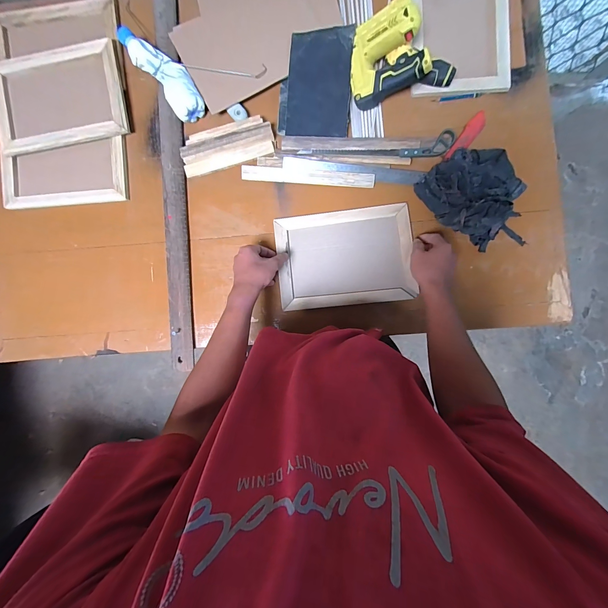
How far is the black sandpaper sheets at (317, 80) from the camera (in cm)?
62.5
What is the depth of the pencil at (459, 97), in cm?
63.2
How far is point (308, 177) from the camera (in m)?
0.630
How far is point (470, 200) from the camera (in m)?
0.564
